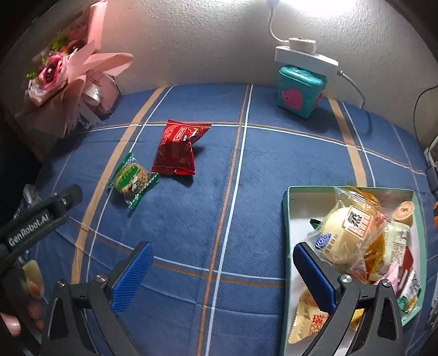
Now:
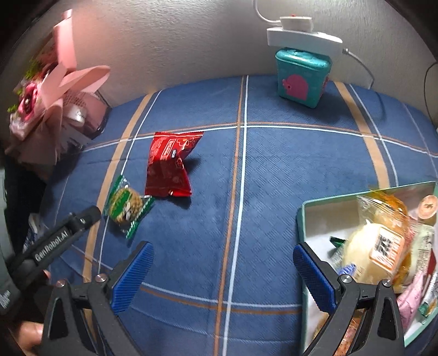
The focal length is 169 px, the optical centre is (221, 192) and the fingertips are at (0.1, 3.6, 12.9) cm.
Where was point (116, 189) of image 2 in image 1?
[124, 165]
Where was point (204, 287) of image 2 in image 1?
[198, 256]
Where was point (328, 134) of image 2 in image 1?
[315, 141]
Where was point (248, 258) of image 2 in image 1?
[239, 232]
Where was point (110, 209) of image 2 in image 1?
[116, 181]
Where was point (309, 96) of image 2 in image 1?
[303, 108]
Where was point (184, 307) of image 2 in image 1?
[176, 275]
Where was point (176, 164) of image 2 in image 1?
[186, 147]
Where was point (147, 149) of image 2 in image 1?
[158, 133]
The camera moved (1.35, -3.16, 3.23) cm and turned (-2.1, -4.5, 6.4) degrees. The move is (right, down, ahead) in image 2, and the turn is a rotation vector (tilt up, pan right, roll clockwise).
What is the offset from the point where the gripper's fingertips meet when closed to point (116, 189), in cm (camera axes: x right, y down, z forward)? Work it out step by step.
Match in image 1: (124, 165)
Lens distortion: large, but it mostly cancels out here
Corrected for the turn = (124, 165) rotated by (2.1, 4.5, -6.4) degrees = (138, 170)
Shift in x = 138 − 116 = 22 px
Pixels from centre = 138 − 221 = -83 px
Depth = (focal length × move right − pixels from centre × move ahead) ÷ shift = (169 × 1.35 − (-83) × 3.23) ÷ 22 = (228.15 − (-268.09)) ÷ 22 = 496.24 ÷ 22 = 22.6 cm
Right of the camera ≈ -16.4 cm
Down from the camera ≈ -0.5 cm
Offset = (right, down, depth) − fingertips = (-16.4, -0.5, 22.6) − (0.1, 3.6, 12.9) = (-16.5, -4.1, 9.7) cm
Between the fingers? no
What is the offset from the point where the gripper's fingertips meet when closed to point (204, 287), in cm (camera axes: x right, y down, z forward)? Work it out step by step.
Match in image 1: (198, 256)
Lens distortion: too large to triangulate
Estimated depth ≈ 16.0 cm
Right of the camera ≈ -1.8 cm
Down from the camera ≈ 10.1 cm
Offset = (right, down, depth) − fingertips = (-1.8, 10.1, 16.0) − (0.1, 3.6, 12.9) = (-1.9, 6.5, 3.1) cm
Between the fingers? no
